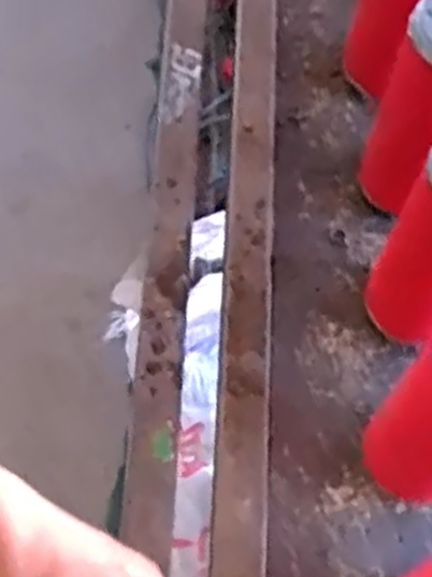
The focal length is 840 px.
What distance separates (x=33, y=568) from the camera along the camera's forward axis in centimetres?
38.6

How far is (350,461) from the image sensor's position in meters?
0.604

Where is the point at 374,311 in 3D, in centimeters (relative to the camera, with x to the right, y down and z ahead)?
(11.9, 1.8, 64.3)

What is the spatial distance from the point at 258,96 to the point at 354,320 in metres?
0.227

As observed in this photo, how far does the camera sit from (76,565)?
39.1 cm

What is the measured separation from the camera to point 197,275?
4.173 ft

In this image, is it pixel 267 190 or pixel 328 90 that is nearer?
pixel 267 190

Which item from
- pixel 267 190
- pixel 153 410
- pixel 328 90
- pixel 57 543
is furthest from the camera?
pixel 328 90

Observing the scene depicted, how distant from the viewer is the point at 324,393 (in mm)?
631

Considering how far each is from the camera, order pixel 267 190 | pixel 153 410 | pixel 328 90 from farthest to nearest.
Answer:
1. pixel 328 90
2. pixel 267 190
3. pixel 153 410

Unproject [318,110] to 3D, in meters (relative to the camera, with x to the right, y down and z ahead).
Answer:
(0.088, -0.151, 0.764)

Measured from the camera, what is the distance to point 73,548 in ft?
1.292

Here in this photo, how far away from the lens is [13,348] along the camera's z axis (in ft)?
5.057

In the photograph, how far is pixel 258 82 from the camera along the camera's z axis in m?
0.769

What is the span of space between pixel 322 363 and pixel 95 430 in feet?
2.813

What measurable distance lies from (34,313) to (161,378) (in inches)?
38.64

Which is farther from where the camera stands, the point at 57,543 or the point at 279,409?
the point at 279,409

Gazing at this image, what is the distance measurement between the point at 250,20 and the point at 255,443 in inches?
15.59

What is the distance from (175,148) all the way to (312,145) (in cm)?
11.5

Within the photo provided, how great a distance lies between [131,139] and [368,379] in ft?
3.594

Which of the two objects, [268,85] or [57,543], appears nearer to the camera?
[57,543]

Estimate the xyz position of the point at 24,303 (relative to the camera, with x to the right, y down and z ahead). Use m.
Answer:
(-0.358, 0.029, 1.571)

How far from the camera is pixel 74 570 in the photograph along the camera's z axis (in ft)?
1.278
